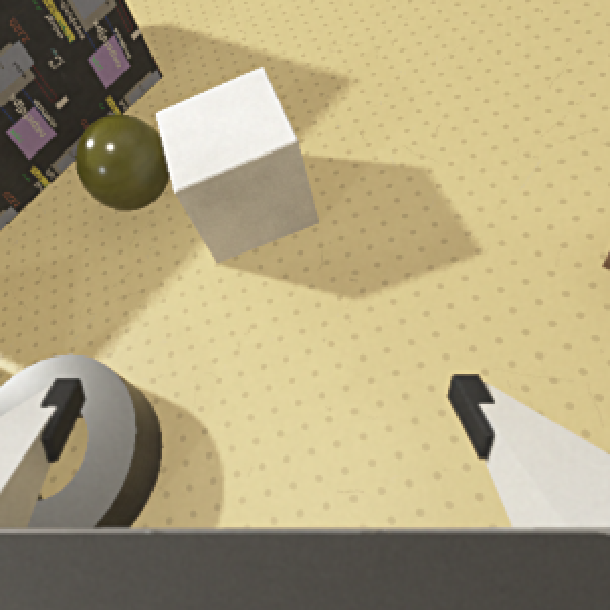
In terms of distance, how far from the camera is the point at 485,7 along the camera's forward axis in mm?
241

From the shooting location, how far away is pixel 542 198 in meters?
0.186

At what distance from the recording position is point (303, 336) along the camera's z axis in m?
0.176

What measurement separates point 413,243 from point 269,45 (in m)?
0.148

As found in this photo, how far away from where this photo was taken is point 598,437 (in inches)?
5.73

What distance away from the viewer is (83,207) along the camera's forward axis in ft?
0.757

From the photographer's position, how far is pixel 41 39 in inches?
8.22

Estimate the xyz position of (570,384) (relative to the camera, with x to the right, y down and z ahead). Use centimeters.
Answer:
(7.5, 2.3, 15.4)

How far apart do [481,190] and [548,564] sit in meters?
0.147

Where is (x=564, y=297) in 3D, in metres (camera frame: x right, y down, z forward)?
(0.080, -0.002, 0.167)

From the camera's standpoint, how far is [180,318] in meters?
0.189

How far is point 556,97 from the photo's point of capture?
8.15 inches

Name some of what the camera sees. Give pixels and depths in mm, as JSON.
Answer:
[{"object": "ball", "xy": [122, 162], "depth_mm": 191}, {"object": "block", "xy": [237, 166], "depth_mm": 162}]

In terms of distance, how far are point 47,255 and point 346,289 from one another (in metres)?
0.140
